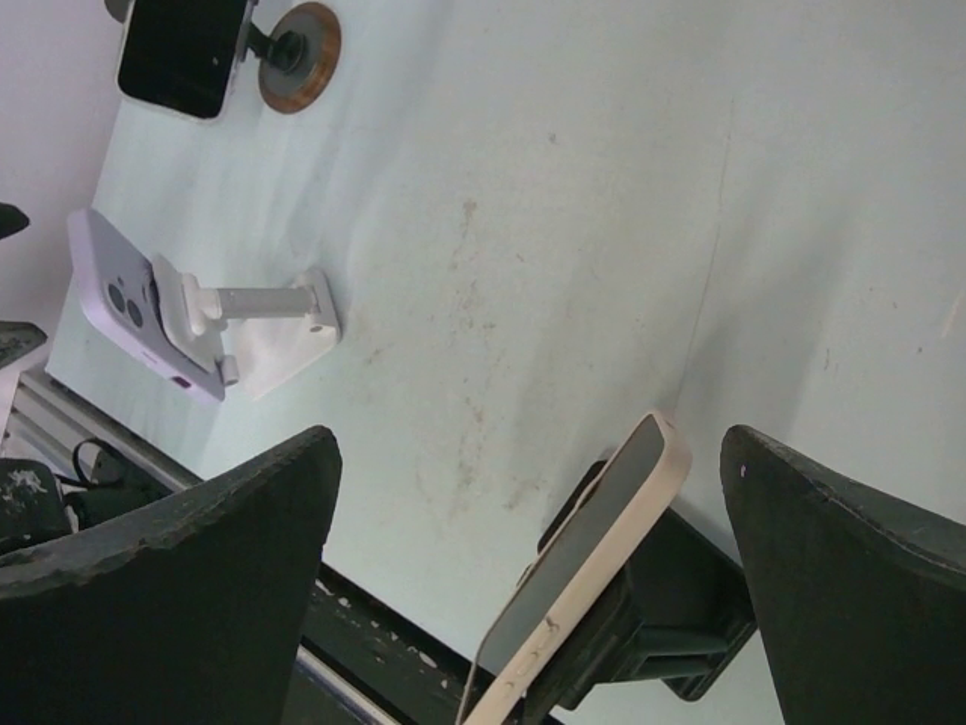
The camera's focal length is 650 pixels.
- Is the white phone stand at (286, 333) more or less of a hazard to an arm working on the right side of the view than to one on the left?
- less
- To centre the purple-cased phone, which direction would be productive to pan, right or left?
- left
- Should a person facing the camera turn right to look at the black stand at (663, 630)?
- no
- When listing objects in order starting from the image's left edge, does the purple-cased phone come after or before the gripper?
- before
